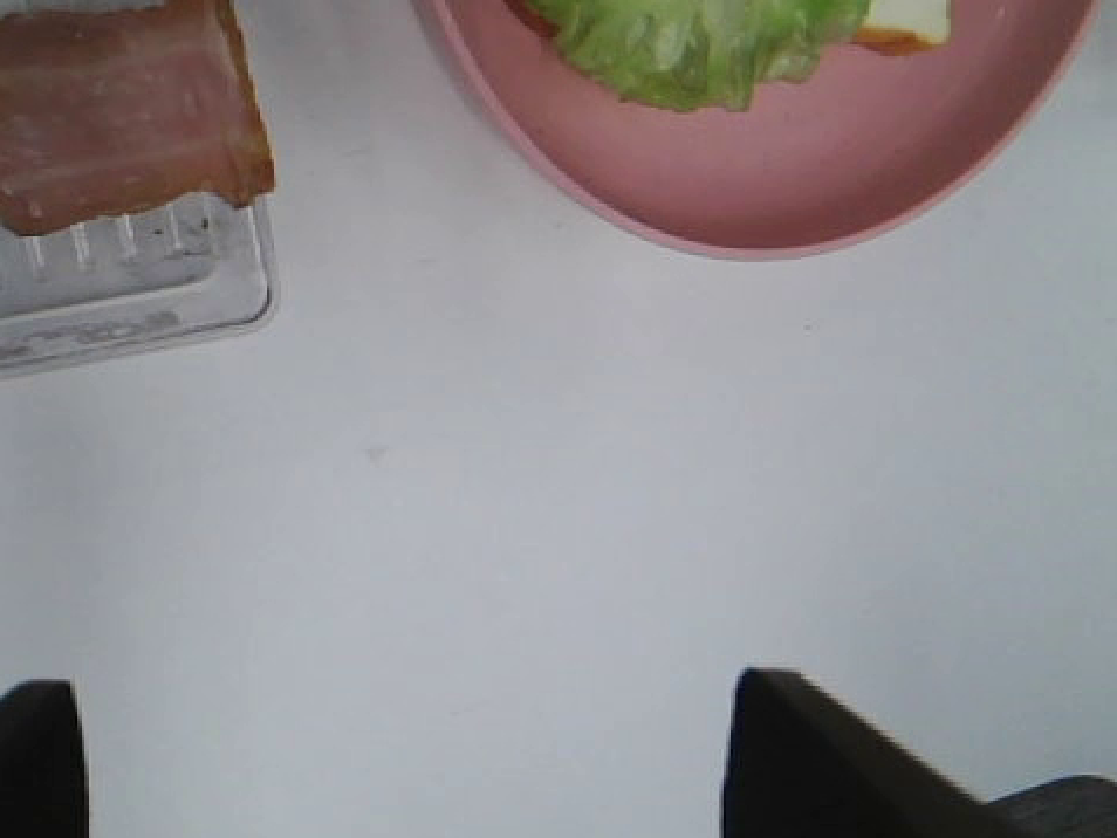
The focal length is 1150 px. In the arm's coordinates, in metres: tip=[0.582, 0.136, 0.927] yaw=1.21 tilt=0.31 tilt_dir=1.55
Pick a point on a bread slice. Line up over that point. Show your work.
Bread slice: at (909, 12)
Spot straight below the gripper: (175, 386)
Error right in the image ≈ 0.195 m
Error up in the image ≈ 0.098 m
Image right, in the arm's axes = (cos(yaw), sin(yaw)) = (cos(1.21), sin(1.21)) = (0.353, 0.936)
Image up, in the arm's axes = (-sin(yaw), cos(yaw)) = (-0.936, 0.353)
Move = error right * image right + error up * image up = 0.195 * (0.353, 0.936) + 0.098 * (-0.936, 0.353) = (-0.023, 0.217) m
Goal = tip + move = (0.582, 0.136) + (-0.023, 0.217) = (0.559, 0.353) m
Distance to move = sqrt((-0.023)^2 + 0.217^2) = 0.218 m
Lined up before moving (within 0.02 m)? 0.218 >= 0.02, so no
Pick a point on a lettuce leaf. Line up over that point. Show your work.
Lettuce leaf: at (680, 26)
Spot straight below the gripper: (175, 386)
Error right in the image ≈ 0.126 m
Error up in the image ≈ 0.092 m
Image right, in the arm's axes = (cos(yaw), sin(yaw)) = (cos(1.21), sin(1.21)) = (0.353, 0.936)
Image up, in the arm's axes = (-sin(yaw), cos(yaw)) = (-0.936, 0.353)
Move = error right * image right + error up * image up = 0.126 * (0.353, 0.936) + 0.092 * (-0.936, 0.353) = (-0.042, 0.150) m
Goal = tip + move = (0.582, 0.136) + (-0.042, 0.150) = (0.540, 0.286) m
Distance to move = sqrt((-0.042)^2 + 0.150^2) = 0.156 m
Lined up before moving (within 0.02 m)? 0.156 >= 0.02, so no
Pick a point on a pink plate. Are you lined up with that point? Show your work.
Pink plate: at (837, 155)
Spot straight below the gripper: (175, 386)
Error right in the image ≈ 0.188 m
Error up in the image ≈ 0.061 m
Image right, in the arm's axes = (cos(yaw), sin(yaw)) = (cos(1.21), sin(1.21)) = (0.353, 0.936)
Image up, in the arm's axes = (-sin(yaw), cos(yaw)) = (-0.936, 0.353)
Move = error right * image right + error up * image up = 0.188 * (0.353, 0.936) + 0.061 * (-0.936, 0.353) = (0.009, 0.198) m
Goal = tip + move = (0.582, 0.136) + (0.009, 0.198) = (0.591, 0.334) m
Distance to move = sqrt(0.009^2 + 0.198^2) = 0.198 m
Lined up (within 0.02 m)? 0.198 >= 0.02, so no
